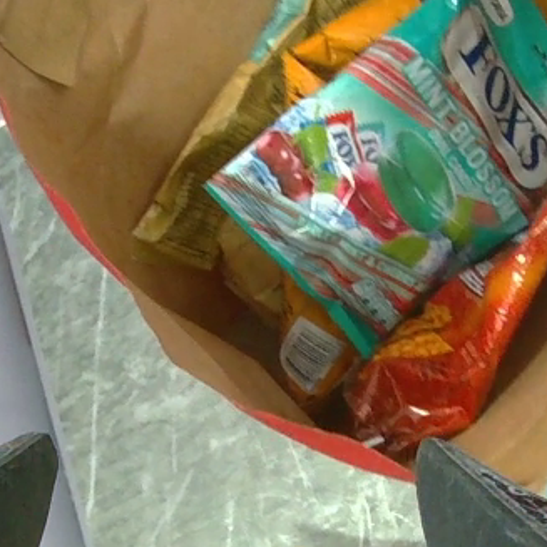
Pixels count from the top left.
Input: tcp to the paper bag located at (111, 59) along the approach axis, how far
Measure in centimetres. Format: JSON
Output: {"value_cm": 23.9}
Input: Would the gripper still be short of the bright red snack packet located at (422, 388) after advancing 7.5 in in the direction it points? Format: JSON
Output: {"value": false}
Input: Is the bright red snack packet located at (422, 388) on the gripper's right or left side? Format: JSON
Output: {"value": "right"}
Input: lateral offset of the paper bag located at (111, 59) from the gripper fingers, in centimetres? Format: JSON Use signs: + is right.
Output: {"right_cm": -7.7}
